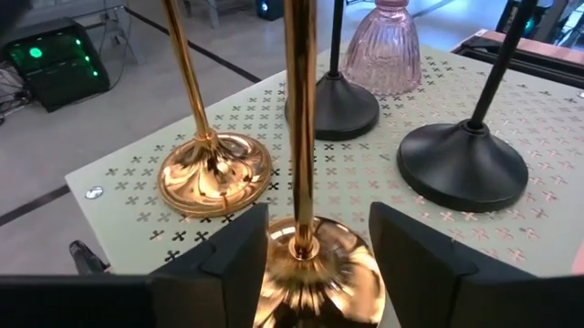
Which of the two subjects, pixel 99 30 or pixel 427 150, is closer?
pixel 427 150

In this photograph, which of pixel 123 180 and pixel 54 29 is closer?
pixel 123 180

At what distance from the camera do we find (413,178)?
0.547 ft

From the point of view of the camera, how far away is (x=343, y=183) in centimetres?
17.7

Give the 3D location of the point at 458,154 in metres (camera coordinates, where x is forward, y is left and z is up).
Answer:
(0.160, -0.090, 0.007)

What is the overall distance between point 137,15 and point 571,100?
4.17m

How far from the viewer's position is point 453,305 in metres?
0.06

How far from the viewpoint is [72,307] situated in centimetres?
3.6

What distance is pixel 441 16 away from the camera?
3157 millimetres

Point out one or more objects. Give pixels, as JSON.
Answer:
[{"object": "tall gold holder", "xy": [314, 264]}]

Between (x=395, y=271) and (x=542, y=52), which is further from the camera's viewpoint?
(x=542, y=52)

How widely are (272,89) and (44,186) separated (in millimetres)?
1817

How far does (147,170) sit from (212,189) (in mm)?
59

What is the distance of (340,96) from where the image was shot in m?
0.21

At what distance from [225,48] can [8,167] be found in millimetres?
1877

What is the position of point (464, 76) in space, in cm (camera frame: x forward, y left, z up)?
(25.6, -14.9, 7.9)

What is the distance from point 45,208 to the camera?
140.6 centimetres

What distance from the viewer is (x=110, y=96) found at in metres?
2.23
